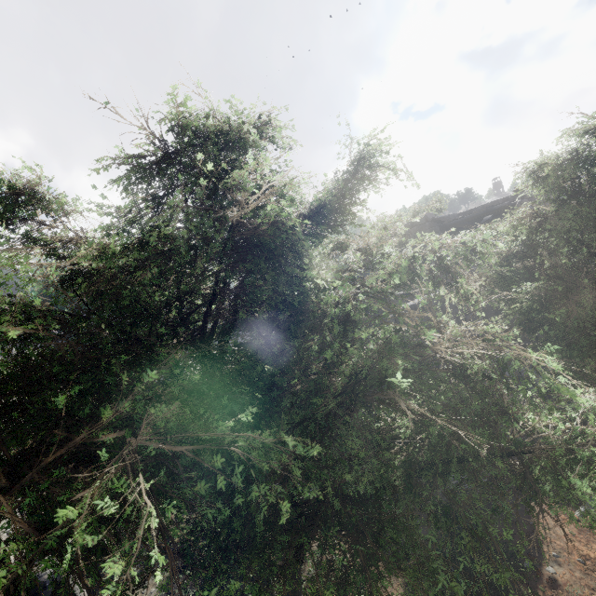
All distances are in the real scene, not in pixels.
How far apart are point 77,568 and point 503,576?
3.07 meters

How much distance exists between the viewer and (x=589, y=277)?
16.7ft

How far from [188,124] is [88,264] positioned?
2108 millimetres

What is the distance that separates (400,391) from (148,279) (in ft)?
7.73

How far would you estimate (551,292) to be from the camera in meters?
5.95

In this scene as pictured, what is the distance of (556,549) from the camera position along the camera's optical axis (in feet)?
20.5

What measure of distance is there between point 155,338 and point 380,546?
10.3ft

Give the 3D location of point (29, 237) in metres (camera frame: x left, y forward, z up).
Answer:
(4.11, 4.55, 0.93)

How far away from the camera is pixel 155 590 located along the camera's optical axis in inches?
287

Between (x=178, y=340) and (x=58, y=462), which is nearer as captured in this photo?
(x=58, y=462)

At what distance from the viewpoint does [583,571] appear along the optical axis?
19.0 feet

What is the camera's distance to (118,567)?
3.14 ft

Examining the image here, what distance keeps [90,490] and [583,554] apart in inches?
367

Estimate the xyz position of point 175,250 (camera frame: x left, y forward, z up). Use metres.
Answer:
(1.17, 2.84, 0.46)

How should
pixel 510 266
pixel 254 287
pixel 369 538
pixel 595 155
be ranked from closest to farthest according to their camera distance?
pixel 369 538, pixel 254 287, pixel 595 155, pixel 510 266

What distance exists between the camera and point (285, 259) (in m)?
3.42

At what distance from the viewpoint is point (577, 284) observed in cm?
521

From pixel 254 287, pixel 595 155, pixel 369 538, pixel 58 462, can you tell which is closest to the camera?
pixel 58 462

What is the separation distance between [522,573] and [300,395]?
730 centimetres

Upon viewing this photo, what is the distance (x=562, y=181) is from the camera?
666 centimetres

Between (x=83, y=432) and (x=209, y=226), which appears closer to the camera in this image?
(x=83, y=432)

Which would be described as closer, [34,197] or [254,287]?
[254,287]

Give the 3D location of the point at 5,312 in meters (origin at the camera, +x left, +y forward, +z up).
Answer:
(3.02, 3.07, -0.15)
